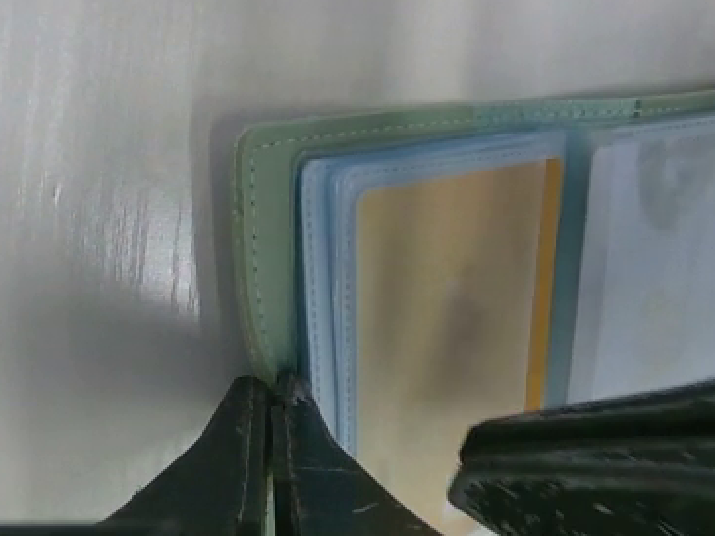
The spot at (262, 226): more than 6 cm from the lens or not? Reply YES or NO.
YES.

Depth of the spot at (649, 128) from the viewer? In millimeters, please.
184 mm.

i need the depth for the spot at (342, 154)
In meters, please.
0.143 m.

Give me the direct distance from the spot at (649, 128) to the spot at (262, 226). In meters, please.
0.098 m.

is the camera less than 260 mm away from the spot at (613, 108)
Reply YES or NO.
YES.

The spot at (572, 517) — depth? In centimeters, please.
13.2 cm.

